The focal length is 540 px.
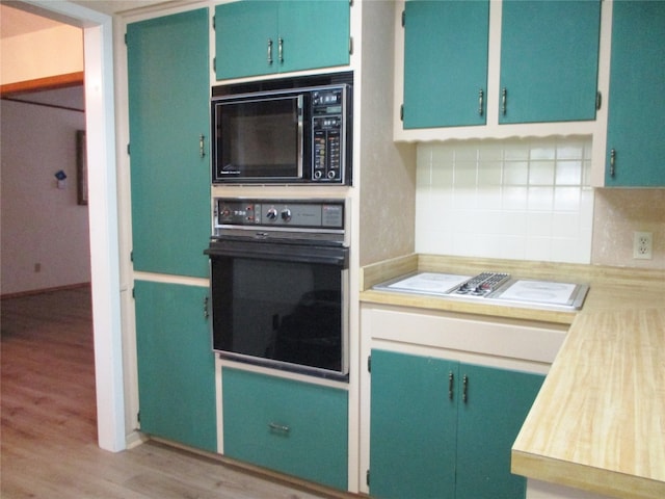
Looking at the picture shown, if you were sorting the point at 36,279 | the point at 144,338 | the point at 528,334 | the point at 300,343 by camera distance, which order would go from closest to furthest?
the point at 528,334 → the point at 300,343 → the point at 144,338 → the point at 36,279

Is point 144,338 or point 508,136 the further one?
point 144,338

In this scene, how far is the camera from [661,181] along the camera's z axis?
184 centimetres

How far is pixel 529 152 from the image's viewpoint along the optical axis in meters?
2.31

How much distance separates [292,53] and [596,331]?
4.79ft

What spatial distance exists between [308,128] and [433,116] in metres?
0.51

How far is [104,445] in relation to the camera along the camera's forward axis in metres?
2.64

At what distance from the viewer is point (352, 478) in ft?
6.99

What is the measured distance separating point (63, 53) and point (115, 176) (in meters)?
1.10

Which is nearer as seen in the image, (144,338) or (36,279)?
(144,338)

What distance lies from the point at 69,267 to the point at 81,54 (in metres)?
4.46

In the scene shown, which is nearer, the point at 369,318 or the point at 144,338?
the point at 369,318

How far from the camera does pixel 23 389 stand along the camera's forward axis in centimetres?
345

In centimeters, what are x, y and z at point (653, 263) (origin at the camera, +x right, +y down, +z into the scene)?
(125, 5, 211)

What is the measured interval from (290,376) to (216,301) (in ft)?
1.49

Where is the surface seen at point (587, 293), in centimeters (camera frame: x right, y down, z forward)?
(94, 16, 199)

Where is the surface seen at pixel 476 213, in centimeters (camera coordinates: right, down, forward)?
(65, -16, 244)

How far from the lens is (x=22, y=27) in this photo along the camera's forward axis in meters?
3.24

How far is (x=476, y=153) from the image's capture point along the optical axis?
95.1 inches

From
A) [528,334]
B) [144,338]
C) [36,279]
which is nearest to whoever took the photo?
[528,334]

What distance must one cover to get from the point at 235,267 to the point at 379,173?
0.71m

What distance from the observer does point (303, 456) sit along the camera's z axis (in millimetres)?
2215

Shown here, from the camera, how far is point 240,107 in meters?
2.21
